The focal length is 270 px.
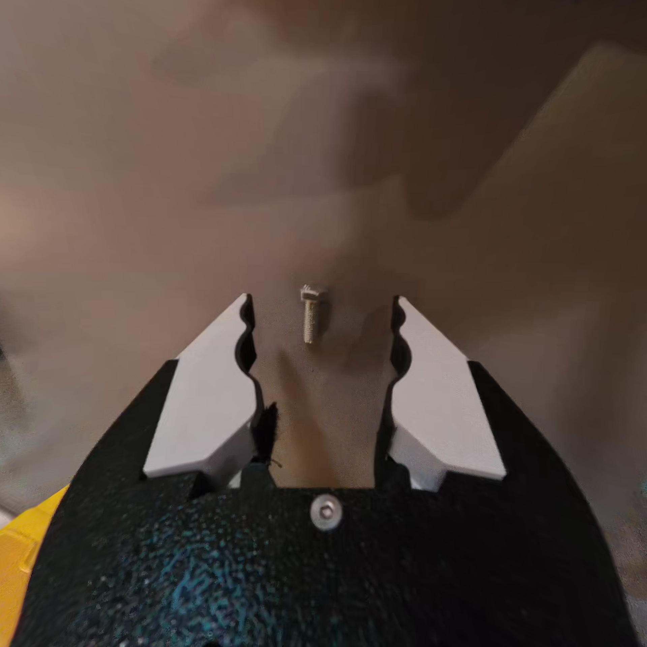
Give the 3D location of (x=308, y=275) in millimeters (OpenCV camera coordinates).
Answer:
(-9, -31, 173)

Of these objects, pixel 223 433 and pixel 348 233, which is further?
pixel 348 233

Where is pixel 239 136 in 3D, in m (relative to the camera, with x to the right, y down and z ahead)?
(-0.048, -0.107, 0.155)

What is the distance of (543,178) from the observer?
0.13 m

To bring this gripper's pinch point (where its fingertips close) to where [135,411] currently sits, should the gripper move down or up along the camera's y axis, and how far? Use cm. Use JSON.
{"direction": "down", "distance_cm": 3.9}

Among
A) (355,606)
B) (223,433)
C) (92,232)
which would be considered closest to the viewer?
(355,606)

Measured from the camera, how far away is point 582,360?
155mm

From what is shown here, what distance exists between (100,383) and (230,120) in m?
0.23

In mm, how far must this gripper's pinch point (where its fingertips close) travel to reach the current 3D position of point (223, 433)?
99

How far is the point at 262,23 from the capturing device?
0.14 metres

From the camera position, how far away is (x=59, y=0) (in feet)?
0.50

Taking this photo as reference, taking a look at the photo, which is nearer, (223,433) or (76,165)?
(223,433)

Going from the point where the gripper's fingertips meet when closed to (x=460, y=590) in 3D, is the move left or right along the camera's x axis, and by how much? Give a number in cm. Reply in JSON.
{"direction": "right", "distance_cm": 2.0}

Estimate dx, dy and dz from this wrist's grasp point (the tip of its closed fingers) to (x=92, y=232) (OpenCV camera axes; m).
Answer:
(-0.166, -0.050, 0.043)

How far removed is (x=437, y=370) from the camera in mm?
86

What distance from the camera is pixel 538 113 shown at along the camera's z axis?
4.98 inches

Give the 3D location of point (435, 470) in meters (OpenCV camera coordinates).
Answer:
(0.026, 0.034, 0.062)

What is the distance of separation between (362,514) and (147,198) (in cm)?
21.3

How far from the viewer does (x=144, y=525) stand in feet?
0.17

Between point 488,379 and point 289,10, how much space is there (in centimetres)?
18.9

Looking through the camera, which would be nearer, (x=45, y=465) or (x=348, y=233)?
(x=348, y=233)

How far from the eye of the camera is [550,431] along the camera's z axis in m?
0.17

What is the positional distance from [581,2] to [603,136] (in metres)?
0.05

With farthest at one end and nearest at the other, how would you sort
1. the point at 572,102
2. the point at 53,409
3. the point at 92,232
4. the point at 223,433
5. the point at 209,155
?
the point at 53,409 → the point at 92,232 → the point at 209,155 → the point at 572,102 → the point at 223,433

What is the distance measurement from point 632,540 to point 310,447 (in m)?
0.22

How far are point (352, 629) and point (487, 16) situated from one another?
0.679 feet

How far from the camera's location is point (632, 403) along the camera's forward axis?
0.16 m
